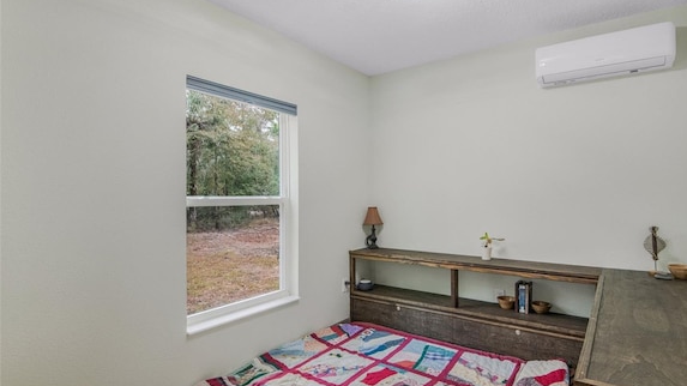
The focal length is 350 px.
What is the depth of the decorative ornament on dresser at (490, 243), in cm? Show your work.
Edge pixels: (487, 232), (487, 260)
Real size ≈ 22.5 cm
Apparent size = 260 − 232 = 28 px
Distance from the camera = focal length × real size / apparent size = 350 × 22.5 / 28 = 281.2 cm
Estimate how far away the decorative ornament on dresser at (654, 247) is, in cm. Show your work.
Edge pixels: (652, 225), (654, 274)
Real size ≈ 31.2 cm
Apparent size = √((654 − 652)² + (274 − 225)²) = 49 px
Distance from the camera = focal length × real size / apparent size = 350 × 31.2 / 49 = 222.9 cm
